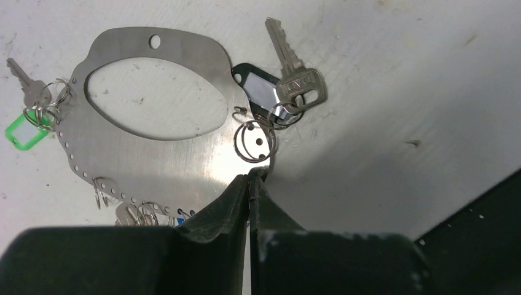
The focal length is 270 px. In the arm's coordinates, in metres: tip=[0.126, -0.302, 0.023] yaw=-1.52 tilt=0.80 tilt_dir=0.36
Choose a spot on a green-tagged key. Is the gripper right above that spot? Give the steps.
Green-tagged key: pixel (24, 134)
Spot straight below the gripper: (255, 177)
Error right in the image ≈ -0.206 m
Error up in the image ≈ 0.019 m
Image right, in the arm's axes = (cos(yaw), sin(yaw)) = (cos(-1.52), sin(-1.52)) = (0.051, -0.999)
Image up, in the arm's axes = (-sin(yaw), cos(yaw)) = (0.999, 0.051)
Move = error right * image right + error up * image up = -0.206 * (0.051, -0.999) + 0.019 * (0.999, 0.051) = (0.008, 0.207) m
Target = tip + move = (0.126, -0.302) + (0.008, 0.207) = (0.134, -0.095) m
Length of the move = sqrt(0.008^2 + 0.207^2) = 0.207 m
Lined up (within 0.02 m)? 0.207 >= 0.02, so no
